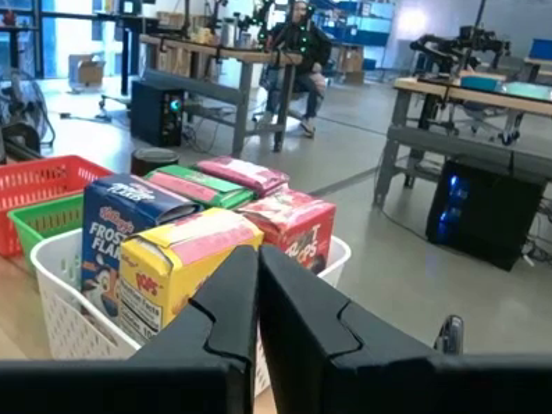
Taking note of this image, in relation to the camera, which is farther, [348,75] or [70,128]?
[348,75]

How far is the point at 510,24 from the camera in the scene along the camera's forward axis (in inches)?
153.32

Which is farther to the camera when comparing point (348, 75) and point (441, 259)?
point (348, 75)

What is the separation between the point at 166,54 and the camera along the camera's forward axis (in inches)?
129.64

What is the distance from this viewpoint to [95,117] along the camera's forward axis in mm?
3299

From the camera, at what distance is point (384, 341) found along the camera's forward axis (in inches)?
2.56

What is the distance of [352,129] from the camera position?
4.066 metres

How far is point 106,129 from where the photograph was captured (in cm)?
315.8

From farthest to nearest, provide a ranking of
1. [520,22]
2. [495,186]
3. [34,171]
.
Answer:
1. [520,22]
2. [495,186]
3. [34,171]

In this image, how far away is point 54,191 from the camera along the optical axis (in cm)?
52.8

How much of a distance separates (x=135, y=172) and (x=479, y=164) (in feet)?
6.386

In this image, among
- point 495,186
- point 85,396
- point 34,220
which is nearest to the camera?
point 85,396

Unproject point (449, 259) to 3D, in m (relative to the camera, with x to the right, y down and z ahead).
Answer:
(0.754, 0.227, 2.085)

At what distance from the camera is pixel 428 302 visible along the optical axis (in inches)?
68.45

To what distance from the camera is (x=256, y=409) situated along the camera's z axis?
298 millimetres

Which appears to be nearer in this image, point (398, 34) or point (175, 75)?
point (175, 75)

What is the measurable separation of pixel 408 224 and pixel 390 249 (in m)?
0.352

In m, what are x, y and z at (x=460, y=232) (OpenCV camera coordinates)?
(0.822, 0.113, 2.137)

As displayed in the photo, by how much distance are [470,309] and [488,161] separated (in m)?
0.665

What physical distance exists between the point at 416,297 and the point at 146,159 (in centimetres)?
154.8

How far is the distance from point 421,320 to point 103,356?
60.57 inches

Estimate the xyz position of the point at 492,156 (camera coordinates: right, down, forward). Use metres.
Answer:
(0.909, -0.218, 2.015)

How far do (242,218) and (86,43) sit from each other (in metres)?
4.065
